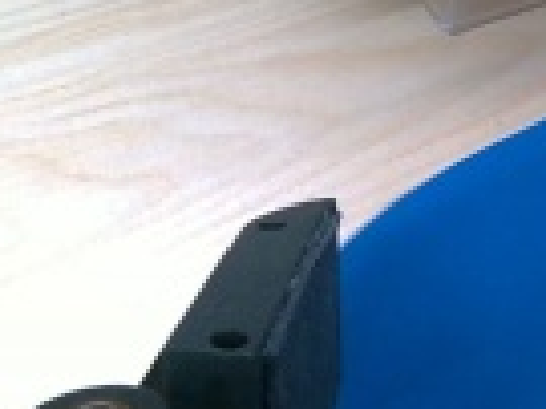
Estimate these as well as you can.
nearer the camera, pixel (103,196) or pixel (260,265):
pixel (260,265)
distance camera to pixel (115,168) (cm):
20.2
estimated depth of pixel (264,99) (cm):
21.0
